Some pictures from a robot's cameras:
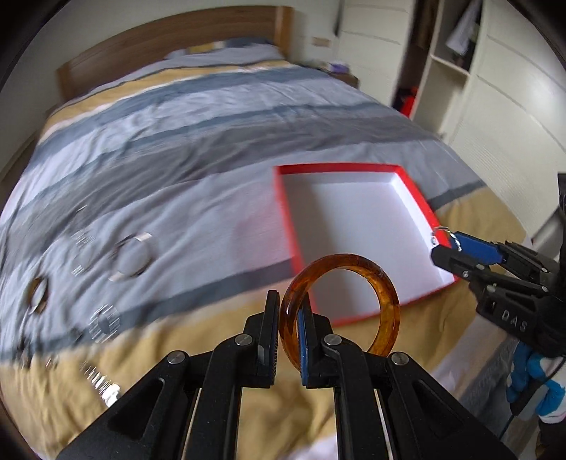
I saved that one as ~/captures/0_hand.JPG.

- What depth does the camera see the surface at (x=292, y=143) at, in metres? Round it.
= 0.39
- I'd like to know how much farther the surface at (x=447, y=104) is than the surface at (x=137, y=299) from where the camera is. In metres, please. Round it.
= 0.93
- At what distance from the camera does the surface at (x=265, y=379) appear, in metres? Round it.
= 0.07
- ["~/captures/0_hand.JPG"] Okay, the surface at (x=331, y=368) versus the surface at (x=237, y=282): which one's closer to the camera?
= surface at (x=331, y=368)
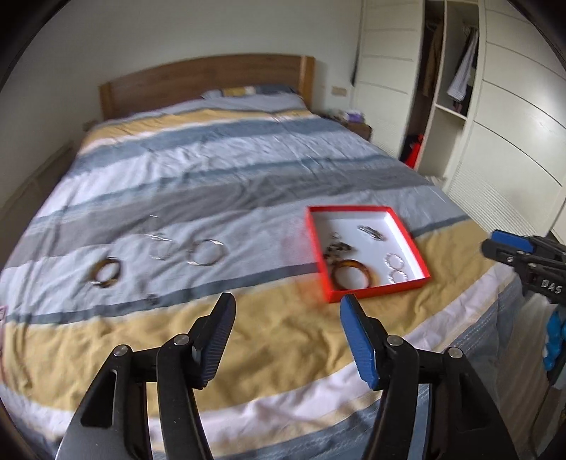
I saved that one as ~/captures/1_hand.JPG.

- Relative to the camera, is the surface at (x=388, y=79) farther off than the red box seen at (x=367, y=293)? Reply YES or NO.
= YES
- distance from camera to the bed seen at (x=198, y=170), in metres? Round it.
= 0.64
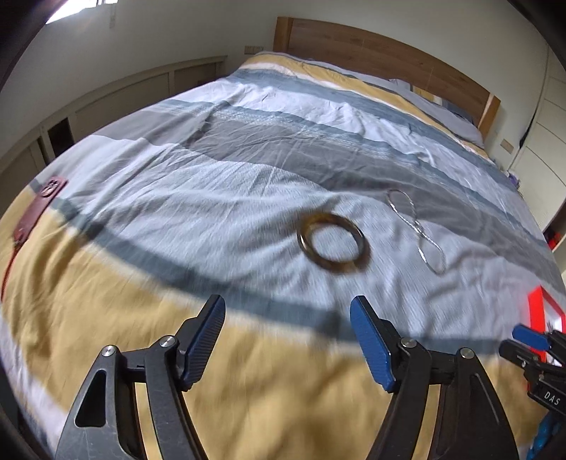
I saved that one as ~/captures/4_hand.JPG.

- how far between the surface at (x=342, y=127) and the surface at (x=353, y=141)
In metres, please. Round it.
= 0.08
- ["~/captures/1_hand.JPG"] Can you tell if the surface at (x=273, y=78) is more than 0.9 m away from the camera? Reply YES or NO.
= YES
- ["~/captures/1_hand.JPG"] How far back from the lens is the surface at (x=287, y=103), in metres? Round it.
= 1.40
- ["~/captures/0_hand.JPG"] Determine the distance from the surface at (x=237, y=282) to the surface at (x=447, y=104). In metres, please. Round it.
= 1.96
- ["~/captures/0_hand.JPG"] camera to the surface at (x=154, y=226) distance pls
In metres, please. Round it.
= 0.26
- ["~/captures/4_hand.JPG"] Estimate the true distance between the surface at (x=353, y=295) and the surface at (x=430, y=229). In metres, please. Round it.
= 0.18
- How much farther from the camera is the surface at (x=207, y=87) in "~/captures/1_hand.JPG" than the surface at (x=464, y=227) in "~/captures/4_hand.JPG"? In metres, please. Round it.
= 1.04
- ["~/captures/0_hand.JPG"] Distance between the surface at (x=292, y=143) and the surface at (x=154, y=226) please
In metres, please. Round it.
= 0.28
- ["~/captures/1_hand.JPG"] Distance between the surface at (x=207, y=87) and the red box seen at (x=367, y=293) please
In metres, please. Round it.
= 1.83
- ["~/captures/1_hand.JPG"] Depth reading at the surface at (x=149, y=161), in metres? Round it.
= 0.70
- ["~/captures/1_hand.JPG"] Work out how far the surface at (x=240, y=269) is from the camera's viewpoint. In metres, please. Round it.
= 0.37
